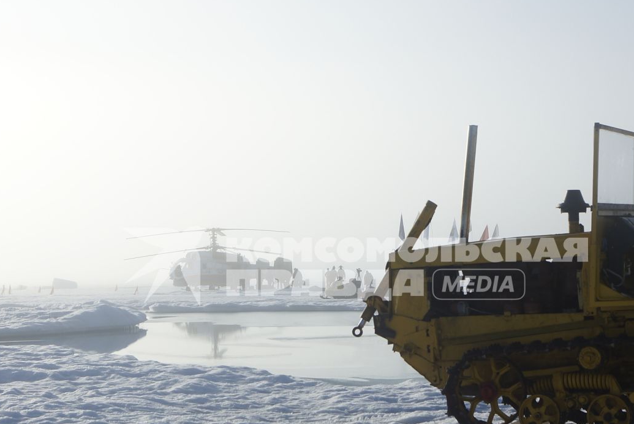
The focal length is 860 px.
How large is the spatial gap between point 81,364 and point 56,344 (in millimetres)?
8167

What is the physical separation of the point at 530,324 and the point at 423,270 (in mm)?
1089

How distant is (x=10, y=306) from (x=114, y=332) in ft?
52.3

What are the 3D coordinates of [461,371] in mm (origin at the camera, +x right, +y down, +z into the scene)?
(1247, 1371, 7310)

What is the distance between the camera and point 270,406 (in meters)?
10.4

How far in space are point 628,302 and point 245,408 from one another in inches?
202

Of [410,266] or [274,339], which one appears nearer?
[410,266]

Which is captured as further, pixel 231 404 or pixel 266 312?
pixel 266 312

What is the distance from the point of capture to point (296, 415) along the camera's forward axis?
984 cm

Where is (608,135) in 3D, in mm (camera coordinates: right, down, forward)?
(2481, -652, 7285)

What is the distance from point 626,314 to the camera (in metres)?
6.71

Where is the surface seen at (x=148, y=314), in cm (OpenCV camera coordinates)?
(-729, 447, 3747)

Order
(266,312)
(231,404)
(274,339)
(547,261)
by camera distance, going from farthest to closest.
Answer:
(266,312) > (274,339) > (231,404) > (547,261)

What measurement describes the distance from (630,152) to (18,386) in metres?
8.00

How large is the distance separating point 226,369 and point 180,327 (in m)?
14.4

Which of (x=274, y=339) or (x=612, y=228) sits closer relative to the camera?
(x=612, y=228)

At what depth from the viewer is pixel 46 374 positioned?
12156 mm

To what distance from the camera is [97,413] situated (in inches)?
375

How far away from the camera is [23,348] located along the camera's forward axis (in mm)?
15779

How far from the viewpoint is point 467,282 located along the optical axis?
7.41m

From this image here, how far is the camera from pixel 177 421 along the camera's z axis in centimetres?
915

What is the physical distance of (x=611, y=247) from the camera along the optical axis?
7.19 metres

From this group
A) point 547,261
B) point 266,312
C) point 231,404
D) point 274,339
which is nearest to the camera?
point 547,261
